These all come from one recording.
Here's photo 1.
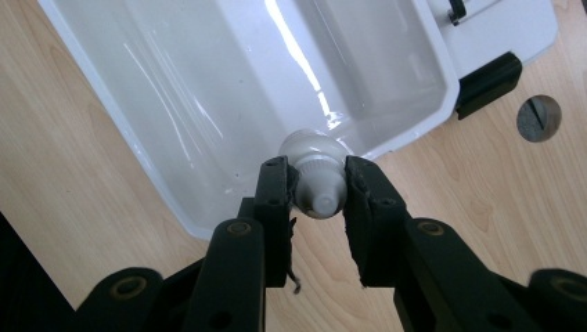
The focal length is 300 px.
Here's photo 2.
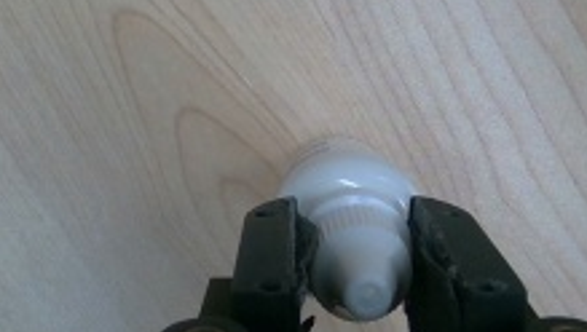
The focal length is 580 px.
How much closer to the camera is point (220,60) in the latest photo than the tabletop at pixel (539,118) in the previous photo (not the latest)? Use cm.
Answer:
15.8
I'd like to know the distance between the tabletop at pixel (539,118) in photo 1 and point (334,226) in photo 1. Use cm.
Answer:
24.6
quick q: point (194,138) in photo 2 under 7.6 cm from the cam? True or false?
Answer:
False
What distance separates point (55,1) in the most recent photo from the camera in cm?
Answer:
15.7
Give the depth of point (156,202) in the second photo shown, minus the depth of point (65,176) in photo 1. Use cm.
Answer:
-12.2
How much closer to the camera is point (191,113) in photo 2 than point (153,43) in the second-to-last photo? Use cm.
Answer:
11.4
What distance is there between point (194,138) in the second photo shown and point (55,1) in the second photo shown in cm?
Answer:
5.0
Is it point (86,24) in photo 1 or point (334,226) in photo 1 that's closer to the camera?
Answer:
point (86,24) in photo 1
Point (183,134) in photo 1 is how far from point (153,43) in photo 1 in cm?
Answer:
8.7
